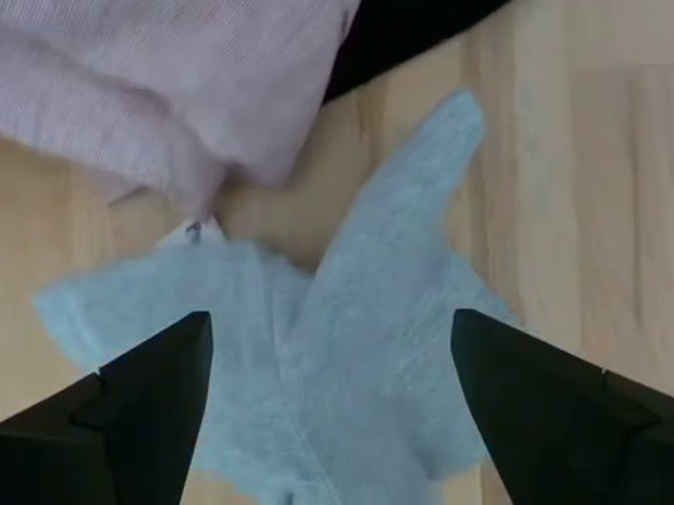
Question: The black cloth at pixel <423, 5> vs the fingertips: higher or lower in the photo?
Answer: higher

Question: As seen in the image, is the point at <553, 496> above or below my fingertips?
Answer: below

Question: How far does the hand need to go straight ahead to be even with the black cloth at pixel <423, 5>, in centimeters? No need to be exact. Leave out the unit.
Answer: 13

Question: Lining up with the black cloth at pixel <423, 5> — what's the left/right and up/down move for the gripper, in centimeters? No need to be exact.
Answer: 5 to the right, 8 up

